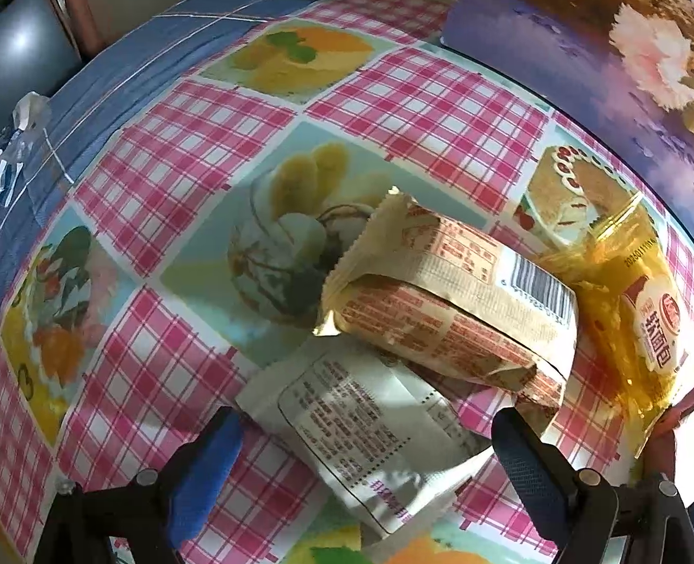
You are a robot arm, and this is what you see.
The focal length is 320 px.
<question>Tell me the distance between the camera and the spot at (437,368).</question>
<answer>9.9 centimetres</answer>
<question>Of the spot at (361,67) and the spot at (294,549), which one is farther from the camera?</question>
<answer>the spot at (361,67)</answer>
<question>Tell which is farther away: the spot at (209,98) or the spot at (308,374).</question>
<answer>the spot at (209,98)</answer>
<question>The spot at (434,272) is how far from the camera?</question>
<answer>9.0 centimetres</answer>
